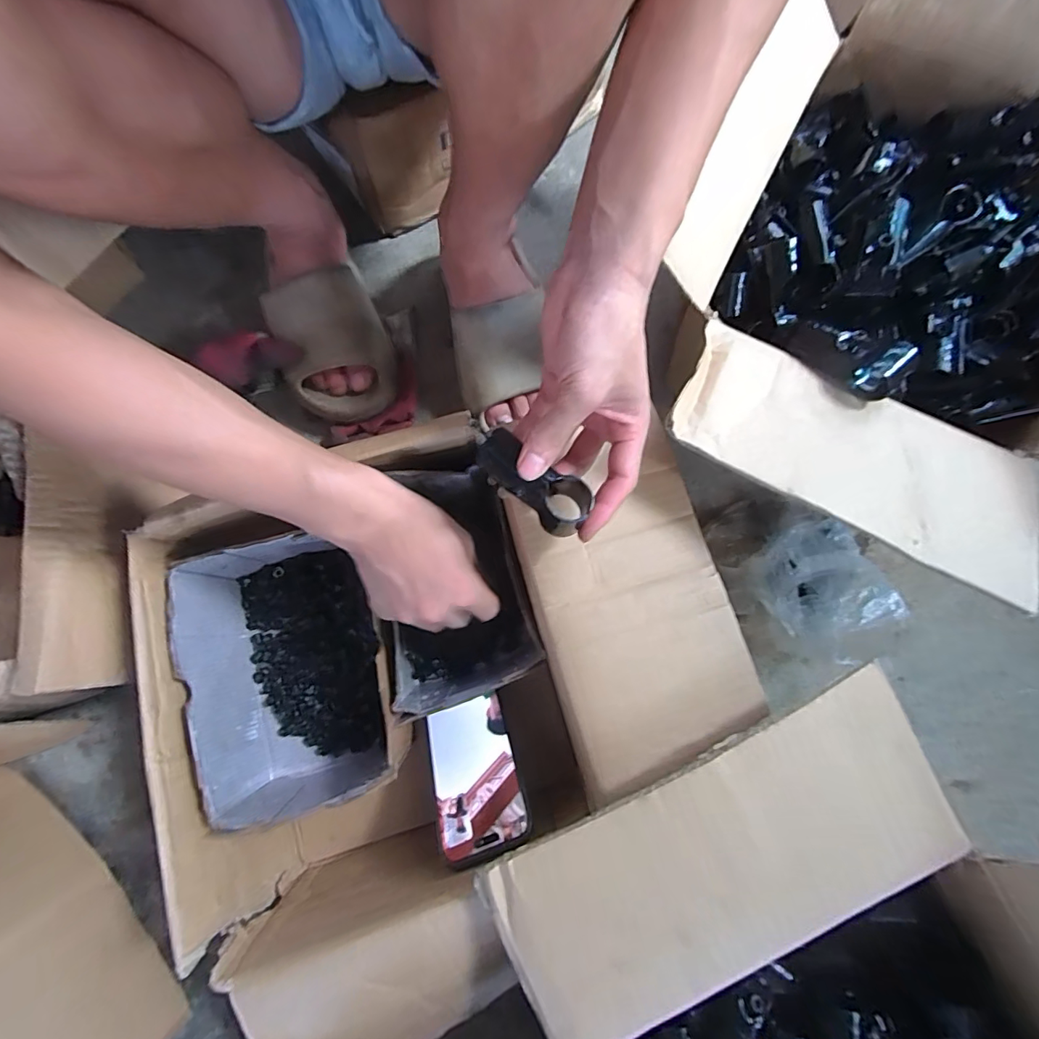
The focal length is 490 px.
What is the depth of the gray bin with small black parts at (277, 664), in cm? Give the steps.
Edges: (255, 542), (310, 812)
Actual size parallel to the image plane ≈ 24.1 cm
Size in pixels = √((310 - 255)² + (812 - 542)²) = 276 px
Distance from the camera = focal length · actual size / size in pixels = 490 · 24.1 / 276 = 42.8 cm
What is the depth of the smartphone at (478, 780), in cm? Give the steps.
Edges: (452, 708), (493, 858)
Actual size parallel to the image plane ≈ 12.7 cm
Size in pixels = √((493 - 452)² + (858 - 708)²) = 156 px
Distance from the camera = focal length · actual size / size in pixels = 490 · 12.7 / 156 = 39.9 cm
